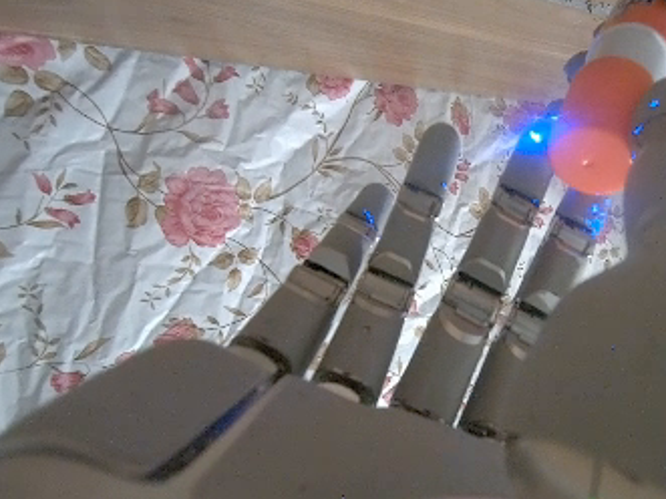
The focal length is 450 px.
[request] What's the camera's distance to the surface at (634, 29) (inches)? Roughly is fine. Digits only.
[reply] 5
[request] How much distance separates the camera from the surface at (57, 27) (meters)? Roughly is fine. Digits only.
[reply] 0.47
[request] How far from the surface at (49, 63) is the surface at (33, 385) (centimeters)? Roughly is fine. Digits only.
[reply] 28
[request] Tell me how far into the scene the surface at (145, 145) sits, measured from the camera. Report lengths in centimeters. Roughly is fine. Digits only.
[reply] 53
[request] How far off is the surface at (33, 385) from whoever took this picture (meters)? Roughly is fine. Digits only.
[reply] 0.50
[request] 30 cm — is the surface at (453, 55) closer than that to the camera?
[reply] No.
